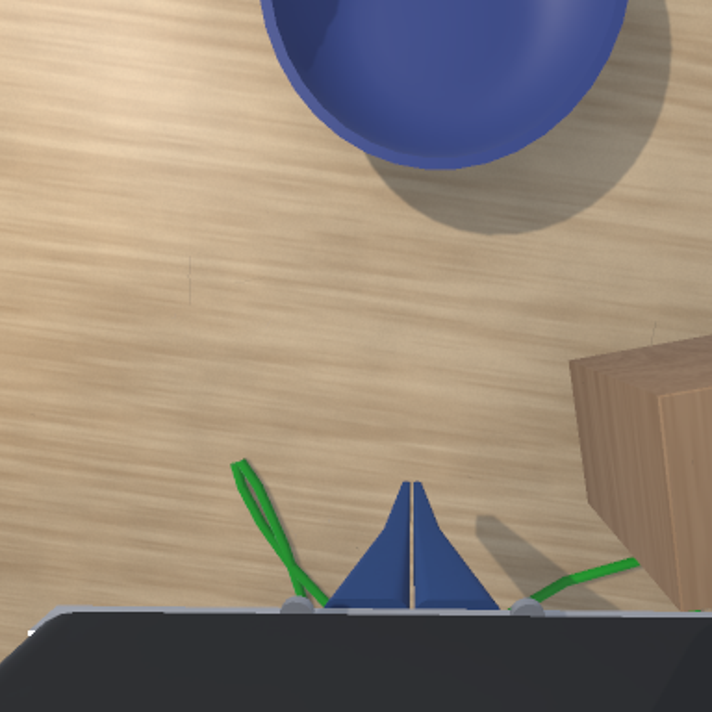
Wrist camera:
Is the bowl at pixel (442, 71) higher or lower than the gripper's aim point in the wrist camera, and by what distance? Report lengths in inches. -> 4.8 up
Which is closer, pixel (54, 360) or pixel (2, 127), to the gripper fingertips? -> pixel (54, 360)
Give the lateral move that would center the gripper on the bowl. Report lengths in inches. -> 0.3 right
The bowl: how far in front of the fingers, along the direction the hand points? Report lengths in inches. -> 1.0
